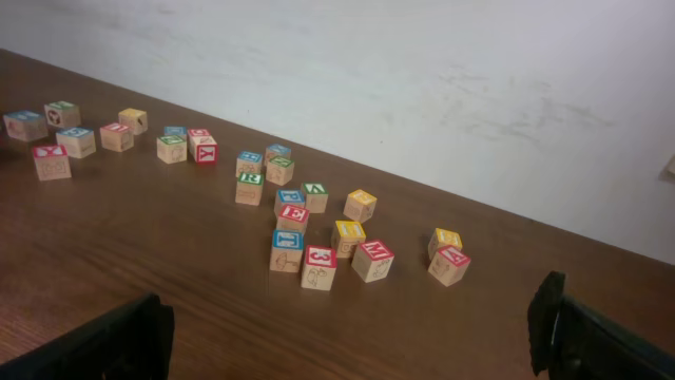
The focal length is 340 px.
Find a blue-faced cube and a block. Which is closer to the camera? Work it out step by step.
Blue-faced cube: at (24, 121), depth ≈ 45.1 cm
Block: at (320, 260), depth ≈ 33.2 cm
Comparison: 33.2 < 45.1
Closer to the camera: block
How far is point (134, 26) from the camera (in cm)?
66.3
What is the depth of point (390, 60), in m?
0.55
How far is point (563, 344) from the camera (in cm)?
7.5
